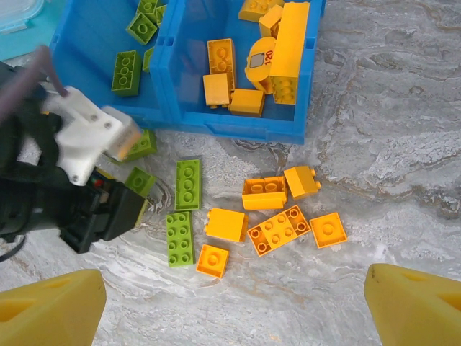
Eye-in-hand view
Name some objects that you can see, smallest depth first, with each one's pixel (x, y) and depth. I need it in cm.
1. orange toy brick: [269, 193], 30.2 cm
2. orange toy brick: [301, 182], 30.4 cm
3. orange toy brick: [328, 230], 30.5 cm
4. orange toy brick: [285, 226], 30.8 cm
5. orange toy brick: [225, 224], 31.1 cm
6. orange toy brick: [212, 260], 32.7 cm
7. green toy brick: [179, 232], 34.0 cm
8. green toy brick: [188, 196], 35.5 cm
9. orange toy brick: [244, 102], 35.7 cm
10. orange toy brick: [217, 91], 36.1 cm
11. blue plastic bin: [87, 42], 36.6 cm
12. orange toy brick: [221, 52], 37.2 cm
13. green toy brick: [128, 65], 40.9 cm
14. green toy brick: [148, 55], 41.8 cm
15. green toy brick: [140, 28], 42.4 cm
16. green toy brick: [160, 11], 42.4 cm

